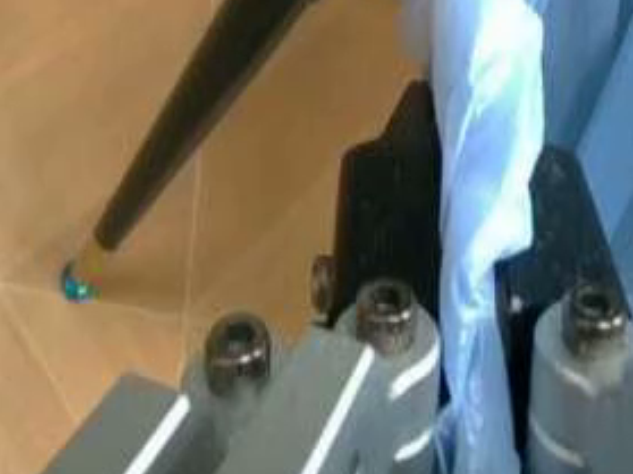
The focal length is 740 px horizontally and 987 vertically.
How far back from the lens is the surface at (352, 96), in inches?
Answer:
I'd estimate 41.6 in.
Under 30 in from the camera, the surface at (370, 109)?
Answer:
no
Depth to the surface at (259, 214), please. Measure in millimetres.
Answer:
The depth is 946 mm.
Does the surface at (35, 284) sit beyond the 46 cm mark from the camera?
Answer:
yes
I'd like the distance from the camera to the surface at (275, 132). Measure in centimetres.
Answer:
About 98.3 cm.
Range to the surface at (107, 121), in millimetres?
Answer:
Around 884 mm.
